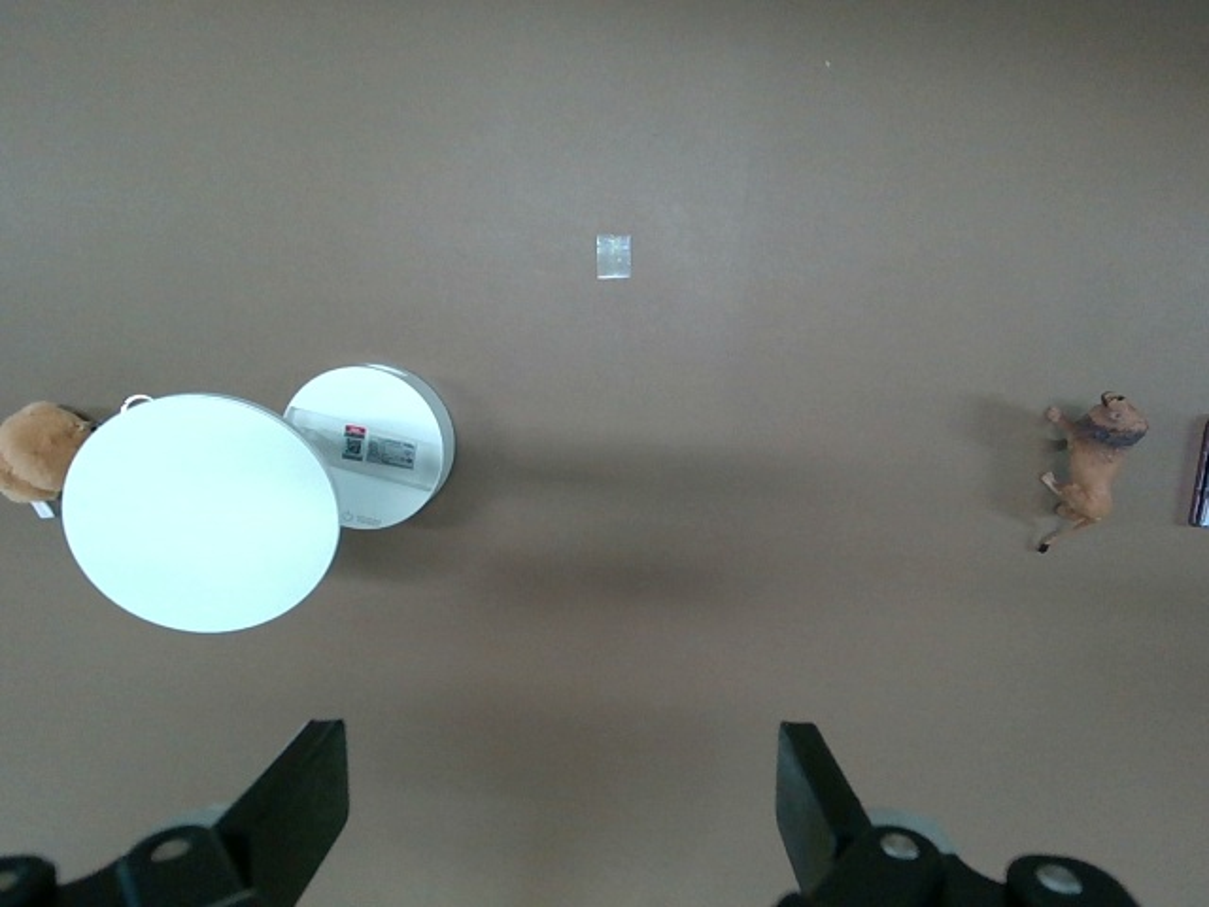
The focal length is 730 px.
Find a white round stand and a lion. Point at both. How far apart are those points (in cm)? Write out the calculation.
White round stand: at (380, 426), depth ≈ 52.0 cm
Lion: at (1115, 426), depth ≈ 48.1 cm
Offset in the image plane ≈ 49.8 cm
Depth offset = 52.0 − 48.1 = 3.9 cm
Straight-line distance = √(offset in the image plane² + depth offset²) = √(49.8² + 3.9²) = 50.0 cm
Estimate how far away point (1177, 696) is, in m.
0.58
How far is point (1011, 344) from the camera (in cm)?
53.1
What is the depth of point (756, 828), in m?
0.61
